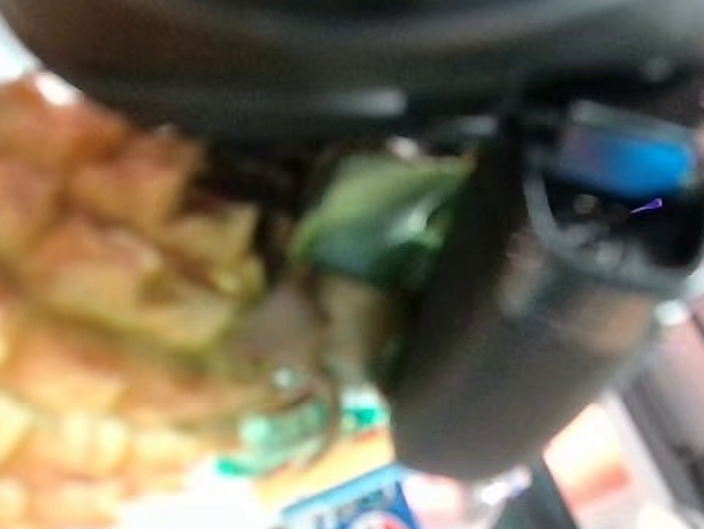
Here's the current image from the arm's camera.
Pixel (275,158) is at a depth of 3.1 inches.
From the viewpoint of this photo, pixel (57,521) is 3.9 inches away.
The camera's distance to pixel (38,351) comes out to 3.2 inches.
The distance from pixel (275,158) to pixel (57,521) is 3.8 inches.
The distance from the camera to pixel (83,171) is 3.3 inches.
